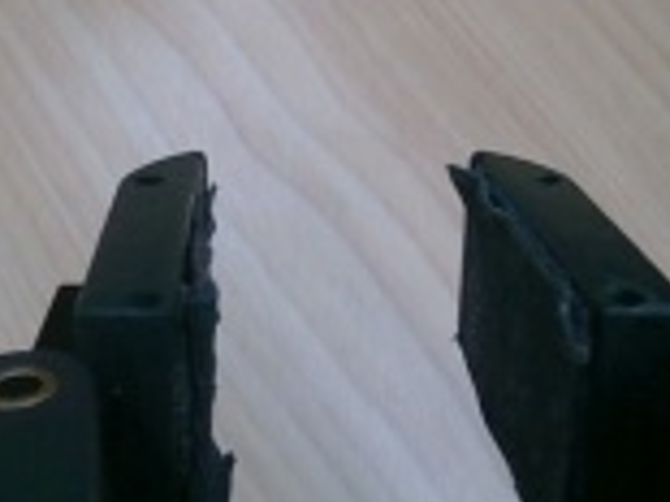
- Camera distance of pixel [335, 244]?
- 8.3 inches
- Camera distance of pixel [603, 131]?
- 9.7 inches
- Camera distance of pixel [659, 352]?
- 3.0 inches
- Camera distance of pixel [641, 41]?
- 10.4 inches
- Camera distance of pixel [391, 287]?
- 8.3 inches
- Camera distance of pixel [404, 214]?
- 8.6 inches
